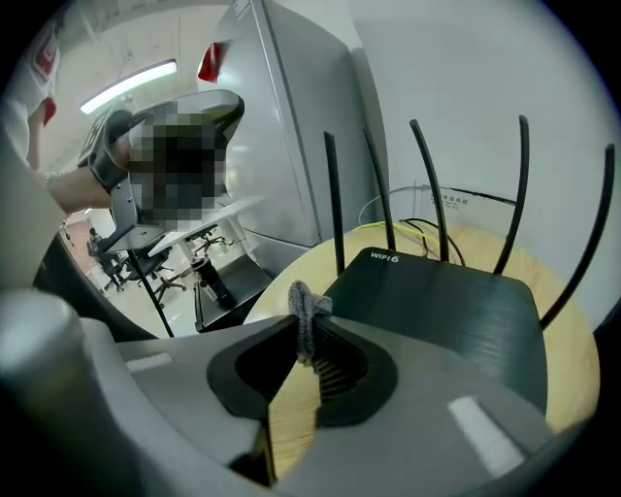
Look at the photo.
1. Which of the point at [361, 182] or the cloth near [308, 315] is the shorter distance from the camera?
The cloth near [308, 315]
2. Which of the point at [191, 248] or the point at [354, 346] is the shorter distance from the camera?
The point at [354, 346]
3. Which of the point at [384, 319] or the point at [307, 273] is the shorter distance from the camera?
The point at [384, 319]
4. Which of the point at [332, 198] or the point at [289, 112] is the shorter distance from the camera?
The point at [332, 198]
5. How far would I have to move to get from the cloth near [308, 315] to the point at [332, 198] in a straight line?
Approximately 129 millimetres
